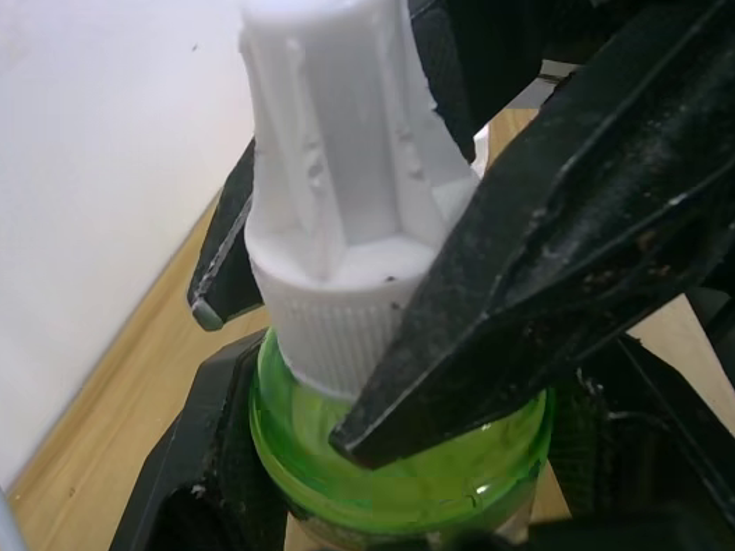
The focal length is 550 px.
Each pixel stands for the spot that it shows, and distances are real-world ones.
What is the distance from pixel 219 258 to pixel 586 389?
0.160 feet

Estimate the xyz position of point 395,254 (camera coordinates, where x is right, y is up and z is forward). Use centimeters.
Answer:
(0.3, 0.2, 5.9)

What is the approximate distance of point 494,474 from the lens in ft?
0.224

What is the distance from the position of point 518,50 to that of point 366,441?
0.069 meters

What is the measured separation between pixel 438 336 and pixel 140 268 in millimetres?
288

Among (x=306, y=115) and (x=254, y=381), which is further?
(x=254, y=381)

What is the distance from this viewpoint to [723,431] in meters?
0.062

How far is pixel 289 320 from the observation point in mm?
61

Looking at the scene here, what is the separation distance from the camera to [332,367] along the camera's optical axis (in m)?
0.062

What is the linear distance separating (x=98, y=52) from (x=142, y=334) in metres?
0.139

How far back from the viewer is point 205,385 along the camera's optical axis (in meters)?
0.074

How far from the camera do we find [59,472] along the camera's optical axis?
216 mm

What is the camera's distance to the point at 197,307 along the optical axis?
6.8cm

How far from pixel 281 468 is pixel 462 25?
2.74 inches

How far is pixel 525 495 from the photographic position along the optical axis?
0.072 metres

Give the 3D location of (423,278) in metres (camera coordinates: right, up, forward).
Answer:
(0.006, 0.000, 0.058)

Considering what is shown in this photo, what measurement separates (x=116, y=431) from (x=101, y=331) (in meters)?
0.070

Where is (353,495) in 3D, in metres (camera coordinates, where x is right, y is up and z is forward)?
(-0.002, -0.027, 0.067)

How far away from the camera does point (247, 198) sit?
72 millimetres
